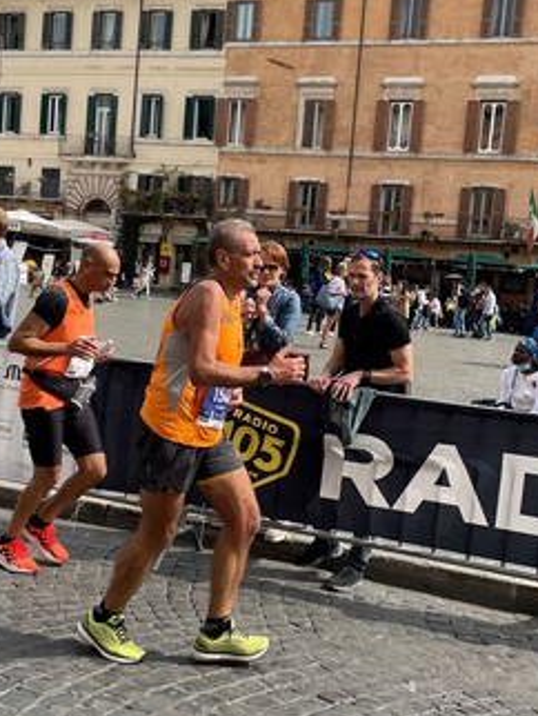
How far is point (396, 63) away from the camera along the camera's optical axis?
139 ft

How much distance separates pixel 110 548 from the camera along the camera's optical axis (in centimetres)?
648

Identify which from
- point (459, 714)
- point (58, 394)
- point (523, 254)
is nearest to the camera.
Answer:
point (459, 714)

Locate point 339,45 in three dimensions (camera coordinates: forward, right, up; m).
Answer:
(43.23, 2.75, 12.31)

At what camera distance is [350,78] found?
43.2 meters

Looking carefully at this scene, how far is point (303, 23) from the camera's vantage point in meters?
43.7

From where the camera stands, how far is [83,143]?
47.3 metres

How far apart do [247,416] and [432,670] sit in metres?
1.98

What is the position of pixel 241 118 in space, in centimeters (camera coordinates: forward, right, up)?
(4503, -115, 982)

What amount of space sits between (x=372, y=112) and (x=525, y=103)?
591 cm

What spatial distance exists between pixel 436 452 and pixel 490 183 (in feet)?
121

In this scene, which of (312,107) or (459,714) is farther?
(312,107)

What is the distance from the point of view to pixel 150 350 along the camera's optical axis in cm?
1811

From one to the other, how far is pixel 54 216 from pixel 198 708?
4486 cm

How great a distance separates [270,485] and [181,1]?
4241 cm

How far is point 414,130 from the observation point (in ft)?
139

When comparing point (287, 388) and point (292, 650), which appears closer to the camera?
point (292, 650)

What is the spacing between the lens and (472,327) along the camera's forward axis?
3386cm

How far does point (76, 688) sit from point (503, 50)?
1572 inches

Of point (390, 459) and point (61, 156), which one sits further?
point (61, 156)

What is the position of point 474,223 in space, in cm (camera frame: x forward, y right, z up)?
(4131, 773, 506)

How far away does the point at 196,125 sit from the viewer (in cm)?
4568

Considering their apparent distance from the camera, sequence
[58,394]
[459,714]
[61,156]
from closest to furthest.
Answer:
[459,714] → [58,394] → [61,156]
